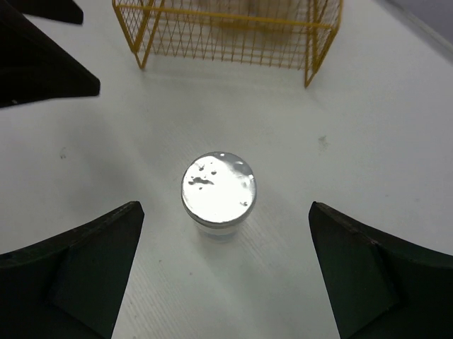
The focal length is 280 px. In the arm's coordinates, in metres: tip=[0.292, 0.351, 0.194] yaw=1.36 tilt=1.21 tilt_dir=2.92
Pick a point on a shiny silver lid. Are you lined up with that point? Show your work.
Shiny silver lid: at (219, 185)
Spot straight below the gripper: (224, 222)
Offset right in the image ≈ -0.003 m
Offset up in the image ≈ 0.027 m
Image right, in the arm's axes = (cos(yaw), sin(yaw)) = (cos(1.36), sin(1.36)) = (0.209, 0.978)
Image up, in the arm's axes = (-sin(yaw), cos(yaw)) = (-0.978, 0.209)
Move = offset right · image right + offset up · image up = -0.003 · (0.209, 0.978) + 0.027 · (-0.978, 0.209) = (-0.027, 0.003) m
Target = tip + move = (0.292, 0.351) + (-0.027, 0.003) = (0.265, 0.354) m
Distance to move = √((-0.027)² + 0.003²) = 0.027 m
Lined up (within 0.02 m)? 0.027 ≥ 0.02, so no
